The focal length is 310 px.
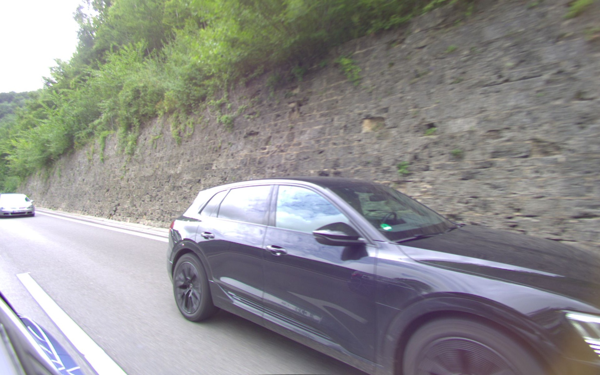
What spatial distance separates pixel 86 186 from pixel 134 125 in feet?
23.4

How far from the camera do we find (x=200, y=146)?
1135cm

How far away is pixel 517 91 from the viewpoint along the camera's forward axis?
4982 millimetres

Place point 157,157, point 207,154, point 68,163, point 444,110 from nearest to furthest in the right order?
point 444,110
point 207,154
point 157,157
point 68,163

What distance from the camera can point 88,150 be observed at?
73.8 feet

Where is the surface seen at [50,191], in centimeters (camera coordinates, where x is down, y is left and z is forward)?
(46, 2204, 2811)

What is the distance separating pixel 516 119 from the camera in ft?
16.1

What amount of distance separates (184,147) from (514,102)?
10601 mm

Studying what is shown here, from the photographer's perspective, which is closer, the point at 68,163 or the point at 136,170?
the point at 136,170

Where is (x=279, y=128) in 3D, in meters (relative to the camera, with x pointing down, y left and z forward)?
(-1.54, 0.44, 8.56)

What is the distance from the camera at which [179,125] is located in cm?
1318

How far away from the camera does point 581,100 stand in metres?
4.46

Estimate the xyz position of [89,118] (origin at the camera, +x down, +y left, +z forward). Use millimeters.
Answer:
(-5035, 15801, 23914)

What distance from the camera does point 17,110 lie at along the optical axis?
4782 cm

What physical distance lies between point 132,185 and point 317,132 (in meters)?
11.2

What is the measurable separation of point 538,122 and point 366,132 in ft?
9.69

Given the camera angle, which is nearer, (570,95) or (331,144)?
(570,95)

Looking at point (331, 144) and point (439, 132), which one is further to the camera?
point (331, 144)

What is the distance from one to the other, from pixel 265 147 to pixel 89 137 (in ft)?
69.4

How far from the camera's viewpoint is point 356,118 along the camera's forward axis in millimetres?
6941

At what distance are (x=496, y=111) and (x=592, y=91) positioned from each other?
1156 millimetres

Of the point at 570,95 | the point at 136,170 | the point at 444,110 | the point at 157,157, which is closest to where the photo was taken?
the point at 570,95

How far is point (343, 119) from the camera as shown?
7.21 meters
